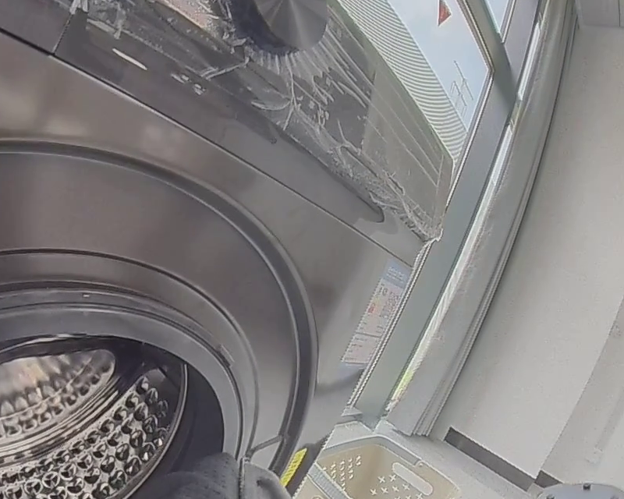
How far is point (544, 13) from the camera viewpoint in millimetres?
2136

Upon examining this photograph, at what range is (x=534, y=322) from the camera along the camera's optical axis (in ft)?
7.071

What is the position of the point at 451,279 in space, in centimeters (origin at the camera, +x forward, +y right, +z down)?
(208.7, 72.0, 15.2)

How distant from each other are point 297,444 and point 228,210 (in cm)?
25.8

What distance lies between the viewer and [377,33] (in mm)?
1234

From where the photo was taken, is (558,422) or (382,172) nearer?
(382,172)

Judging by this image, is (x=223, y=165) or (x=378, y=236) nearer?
(x=223, y=165)

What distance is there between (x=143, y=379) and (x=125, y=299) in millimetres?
444

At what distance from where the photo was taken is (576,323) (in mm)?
2056

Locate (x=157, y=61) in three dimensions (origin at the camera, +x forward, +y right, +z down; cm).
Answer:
(14.9, -6.1, -7.9)

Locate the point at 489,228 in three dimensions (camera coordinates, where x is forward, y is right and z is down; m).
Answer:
(2.126, 0.946, -0.113)

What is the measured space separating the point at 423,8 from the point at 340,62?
1.515 metres

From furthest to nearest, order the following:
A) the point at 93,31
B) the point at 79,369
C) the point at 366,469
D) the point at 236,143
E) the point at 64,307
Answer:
the point at 366,469
the point at 79,369
the point at 236,143
the point at 64,307
the point at 93,31

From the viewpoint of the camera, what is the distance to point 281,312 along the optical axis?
279 millimetres

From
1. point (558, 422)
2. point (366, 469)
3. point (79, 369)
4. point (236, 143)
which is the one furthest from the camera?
point (558, 422)

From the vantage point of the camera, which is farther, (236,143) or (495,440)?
(495,440)

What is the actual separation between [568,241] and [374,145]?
231.7cm

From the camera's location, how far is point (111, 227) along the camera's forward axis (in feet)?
0.561

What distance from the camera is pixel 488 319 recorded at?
7.454 ft

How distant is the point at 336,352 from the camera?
13.81 inches

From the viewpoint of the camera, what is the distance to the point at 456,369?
7.282ft

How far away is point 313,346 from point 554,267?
227.1 cm

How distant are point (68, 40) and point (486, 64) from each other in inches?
92.72
